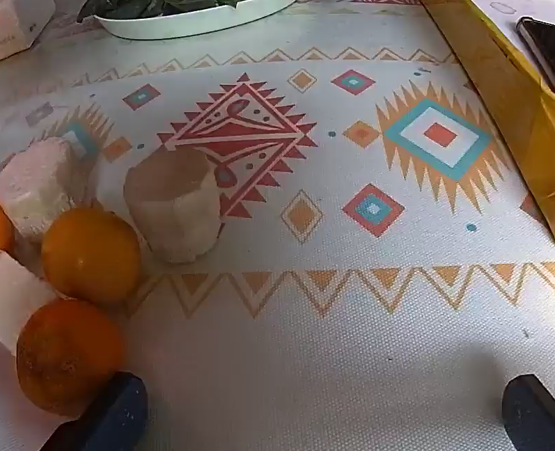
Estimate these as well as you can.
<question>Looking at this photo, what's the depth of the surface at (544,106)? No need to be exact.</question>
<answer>It's 0.12 m away.</answer>
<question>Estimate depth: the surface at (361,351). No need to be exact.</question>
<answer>Approximately 0.12 m.</answer>
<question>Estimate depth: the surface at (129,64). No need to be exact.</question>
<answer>0.24 m.</answer>
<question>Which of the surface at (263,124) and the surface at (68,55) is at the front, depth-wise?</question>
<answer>Pretty sure it's the surface at (263,124).</answer>
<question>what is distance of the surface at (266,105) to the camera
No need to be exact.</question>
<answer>Looks like 0.20 m.</answer>
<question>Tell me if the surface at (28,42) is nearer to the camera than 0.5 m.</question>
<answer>Yes.</answer>
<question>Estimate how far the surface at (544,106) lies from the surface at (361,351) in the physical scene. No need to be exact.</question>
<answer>Just about 0.11 m.</answer>
